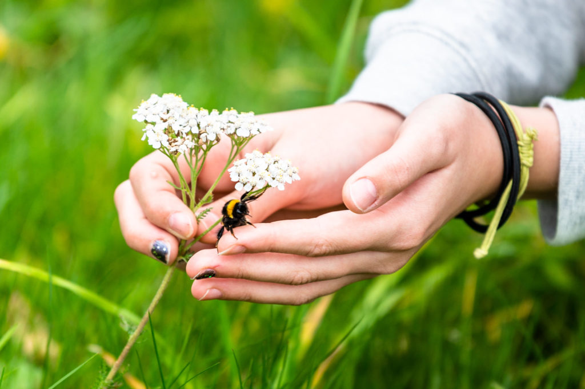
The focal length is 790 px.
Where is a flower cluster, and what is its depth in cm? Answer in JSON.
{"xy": [192, 124], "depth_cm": 30.4}
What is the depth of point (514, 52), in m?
0.443
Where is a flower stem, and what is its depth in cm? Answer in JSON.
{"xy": [139, 327], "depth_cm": 30.6}
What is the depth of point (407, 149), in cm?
32.4
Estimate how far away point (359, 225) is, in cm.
32.7
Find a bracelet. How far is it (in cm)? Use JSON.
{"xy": [511, 166], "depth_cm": 37.0}
